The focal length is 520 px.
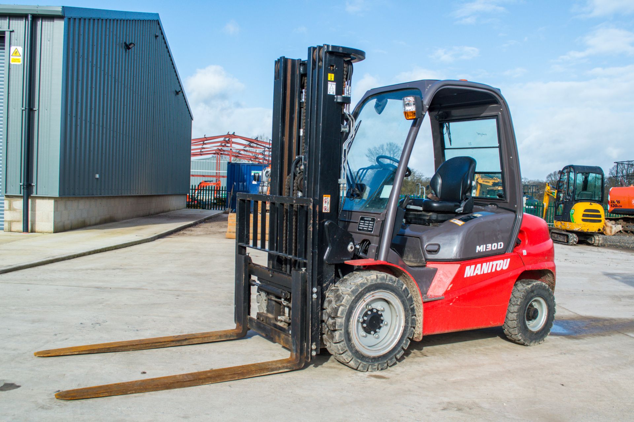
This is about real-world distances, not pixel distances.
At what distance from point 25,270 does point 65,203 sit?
6034 millimetres

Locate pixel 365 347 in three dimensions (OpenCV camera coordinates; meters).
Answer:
(0.43, 1.21, 4.57)

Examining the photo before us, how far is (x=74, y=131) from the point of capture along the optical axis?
15.0 meters

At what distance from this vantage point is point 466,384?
14.8ft

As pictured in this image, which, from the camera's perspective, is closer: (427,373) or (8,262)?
(427,373)

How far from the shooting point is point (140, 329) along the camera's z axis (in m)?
5.77

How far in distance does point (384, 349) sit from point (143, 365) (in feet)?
7.05

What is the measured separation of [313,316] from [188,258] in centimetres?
797

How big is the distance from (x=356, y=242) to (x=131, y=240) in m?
10.7

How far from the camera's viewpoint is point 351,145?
17.2 ft

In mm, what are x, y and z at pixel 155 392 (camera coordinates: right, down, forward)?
(-1232, 1385, 3938)

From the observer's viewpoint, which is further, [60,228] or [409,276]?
[60,228]

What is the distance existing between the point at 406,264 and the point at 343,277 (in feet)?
2.91

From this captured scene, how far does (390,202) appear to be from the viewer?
4.71 meters

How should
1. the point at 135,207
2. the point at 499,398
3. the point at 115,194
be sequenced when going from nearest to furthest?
the point at 499,398, the point at 115,194, the point at 135,207

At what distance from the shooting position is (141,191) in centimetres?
2238

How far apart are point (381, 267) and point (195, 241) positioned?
465 inches

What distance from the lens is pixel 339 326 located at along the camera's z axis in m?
4.37

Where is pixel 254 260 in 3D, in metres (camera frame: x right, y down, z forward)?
(-1.39, 1.09, 11.43)

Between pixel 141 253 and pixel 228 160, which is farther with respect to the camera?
pixel 228 160

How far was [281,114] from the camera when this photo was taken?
5262mm

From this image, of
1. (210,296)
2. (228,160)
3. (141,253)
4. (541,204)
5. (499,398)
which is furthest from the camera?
(228,160)

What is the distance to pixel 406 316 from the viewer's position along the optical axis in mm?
4699
